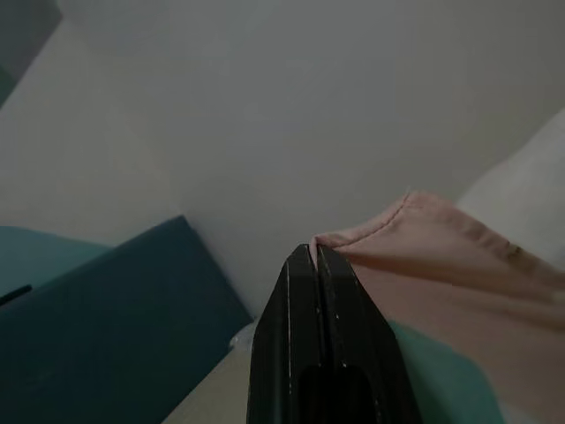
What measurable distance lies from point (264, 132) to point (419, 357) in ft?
2.880

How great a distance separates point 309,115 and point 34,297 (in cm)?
83.0

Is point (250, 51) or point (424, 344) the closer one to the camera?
point (424, 344)

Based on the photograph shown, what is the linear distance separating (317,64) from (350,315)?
837 mm

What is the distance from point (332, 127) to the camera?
84.9 centimetres

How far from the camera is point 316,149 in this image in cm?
87.7

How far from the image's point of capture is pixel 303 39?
82.8 cm

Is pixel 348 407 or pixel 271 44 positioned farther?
pixel 271 44

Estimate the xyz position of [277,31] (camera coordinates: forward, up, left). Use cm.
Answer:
(84.3, 41.4, 1.1)

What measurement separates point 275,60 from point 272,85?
0.188ft

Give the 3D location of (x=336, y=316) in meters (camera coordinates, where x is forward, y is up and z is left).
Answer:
(0.073, -0.022, -0.011)

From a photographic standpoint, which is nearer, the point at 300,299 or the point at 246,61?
the point at 300,299

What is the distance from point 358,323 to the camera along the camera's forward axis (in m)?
0.073

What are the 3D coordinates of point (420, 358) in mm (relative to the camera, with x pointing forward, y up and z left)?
(79, -33, -31)

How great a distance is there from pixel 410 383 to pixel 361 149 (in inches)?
31.54

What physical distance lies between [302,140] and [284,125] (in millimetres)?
59

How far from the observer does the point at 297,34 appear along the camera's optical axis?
83.0 cm

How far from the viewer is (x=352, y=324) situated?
0.236 feet

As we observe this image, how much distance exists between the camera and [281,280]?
92mm

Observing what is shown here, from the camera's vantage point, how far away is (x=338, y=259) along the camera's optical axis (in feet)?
0.312

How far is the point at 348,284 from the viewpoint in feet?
0.267
